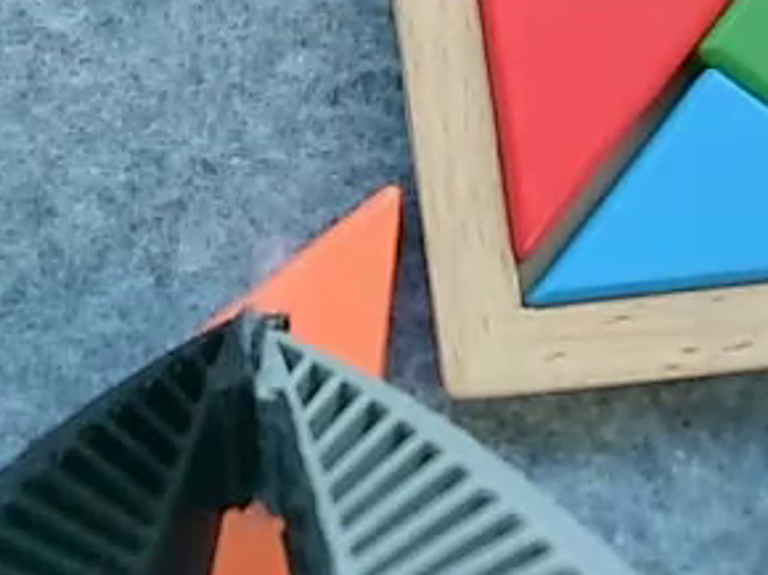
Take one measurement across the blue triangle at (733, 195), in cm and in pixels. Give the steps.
True span: about 2.3 cm
Endpoints: (721, 76), (743, 281)
Span in the image = sqrt((743 - 721)^2 + (281 - 76)^2) = 206 px
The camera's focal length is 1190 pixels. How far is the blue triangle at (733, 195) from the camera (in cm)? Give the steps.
Distance = focal length * true span / span in the image = 1190 * 2.3 / 206 = 13.3 cm
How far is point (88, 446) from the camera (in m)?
0.105
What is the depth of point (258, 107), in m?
0.147
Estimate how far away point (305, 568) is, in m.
0.100
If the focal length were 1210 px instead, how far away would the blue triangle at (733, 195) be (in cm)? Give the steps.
Distance = focal length * true span / span in the image = 1210 * 2.3 / 206 = 13.5 cm
